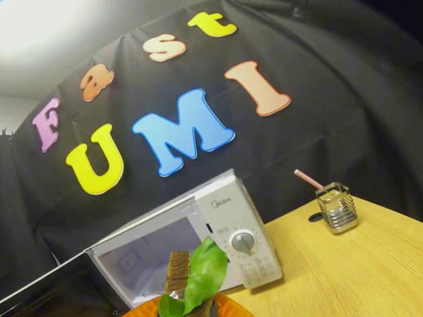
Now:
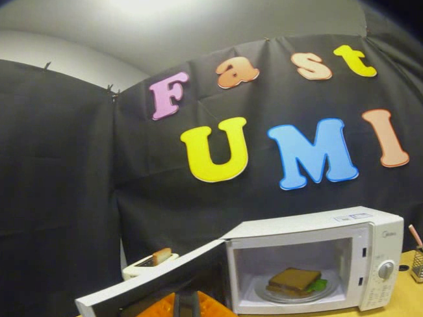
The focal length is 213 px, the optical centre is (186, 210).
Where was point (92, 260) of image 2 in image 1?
hidden
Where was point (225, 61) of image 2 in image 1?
[86, 73]
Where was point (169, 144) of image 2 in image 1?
[61, 170]
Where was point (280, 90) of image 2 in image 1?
[137, 83]
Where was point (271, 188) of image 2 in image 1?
[154, 178]
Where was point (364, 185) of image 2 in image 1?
[247, 142]
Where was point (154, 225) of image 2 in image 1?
[76, 247]
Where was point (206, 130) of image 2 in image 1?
[83, 146]
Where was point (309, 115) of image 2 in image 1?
[170, 96]
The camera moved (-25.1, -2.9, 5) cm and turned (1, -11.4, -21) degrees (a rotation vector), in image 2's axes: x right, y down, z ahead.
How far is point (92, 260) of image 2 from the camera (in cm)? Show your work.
In image 1: hidden, so can't triangulate
Depth by eye ≈ 97.4 cm
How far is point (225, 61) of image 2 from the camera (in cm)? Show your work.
In image 1: (86, 73)
Lens distortion: too large to triangulate
Depth by eye ≈ 86.6 cm
